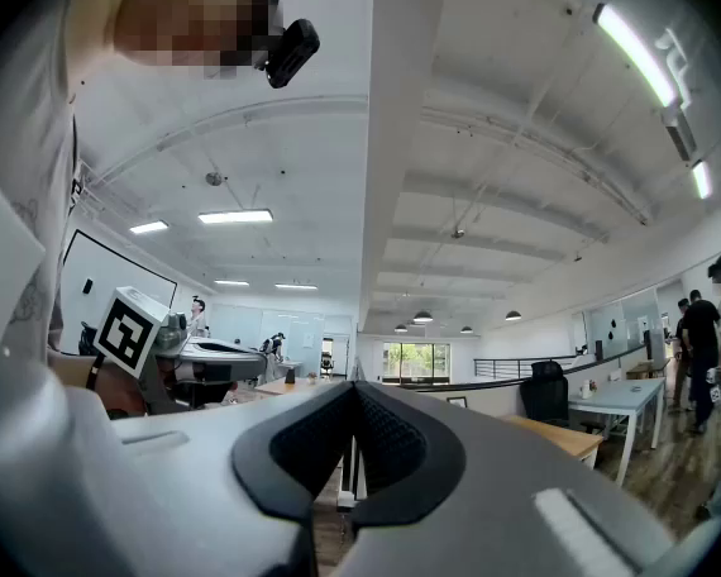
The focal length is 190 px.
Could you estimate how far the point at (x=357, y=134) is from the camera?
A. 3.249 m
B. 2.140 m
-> B. 2.140 m
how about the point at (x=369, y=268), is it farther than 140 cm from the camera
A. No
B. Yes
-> B. Yes
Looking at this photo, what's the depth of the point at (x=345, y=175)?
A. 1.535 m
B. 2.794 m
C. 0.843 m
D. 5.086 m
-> B. 2.794 m
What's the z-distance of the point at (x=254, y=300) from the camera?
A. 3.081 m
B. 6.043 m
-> B. 6.043 m
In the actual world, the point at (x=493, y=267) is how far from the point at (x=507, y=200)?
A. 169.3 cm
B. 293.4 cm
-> B. 293.4 cm
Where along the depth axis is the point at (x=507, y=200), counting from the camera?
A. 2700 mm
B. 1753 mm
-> A. 2700 mm
